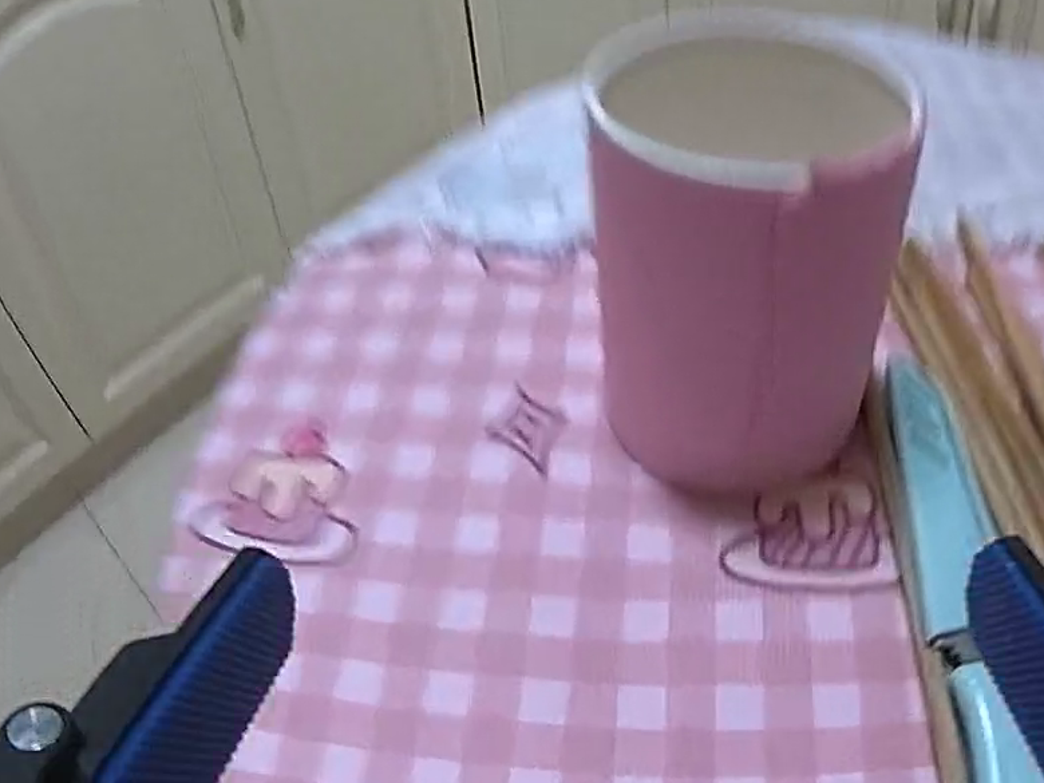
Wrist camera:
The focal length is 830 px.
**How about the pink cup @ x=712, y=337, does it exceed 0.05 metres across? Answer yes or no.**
yes

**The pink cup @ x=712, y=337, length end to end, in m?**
My estimate is 0.135 metres.

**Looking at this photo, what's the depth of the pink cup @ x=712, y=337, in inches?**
I'd estimate 7.9 inches.

